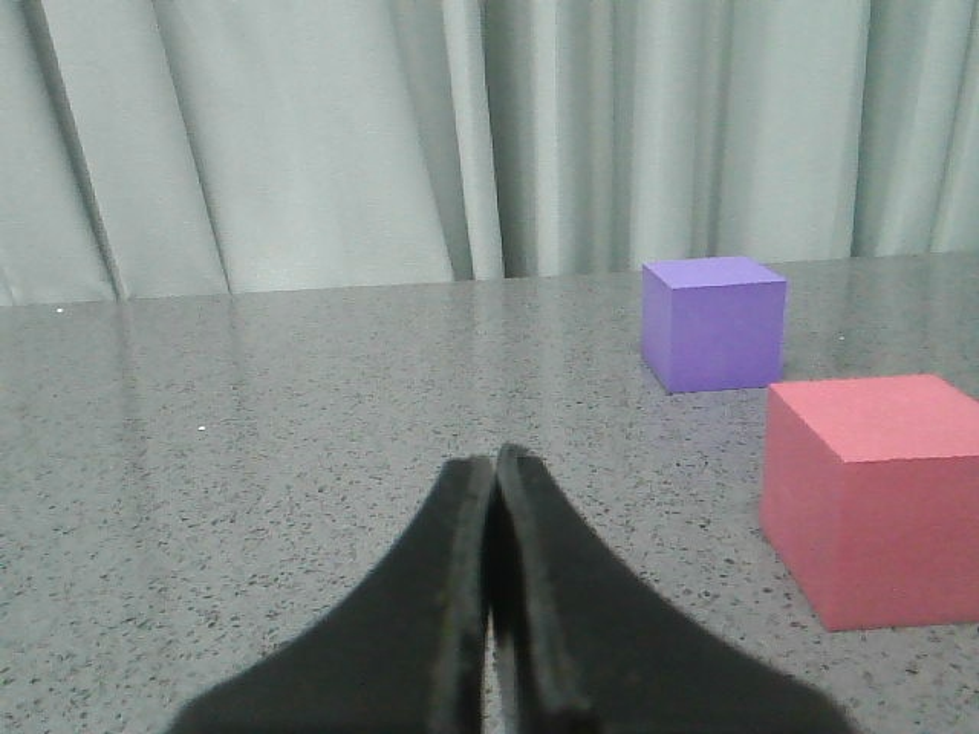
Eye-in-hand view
Tell me the distance from the camera to the pink-red cube seen at [875, 496].
1: 218 millimeters
2: 375 millimeters
1
How far are the purple cube seen at [715, 321] and the pink-red cube seen at [875, 496] from each other?
1: 417 millimeters
2: 278 millimeters
3: 185 millimeters
3
Quick one: is the purple cube seen at [715, 321] under 150 millimeters wide?
1: No
2: Yes
2
Along the viewing direction, how far away is the purple cube seen at [715, 321]?
1: 395 millimeters
2: 276 millimeters
3: 193 millimeters
4: 565 millimeters
1
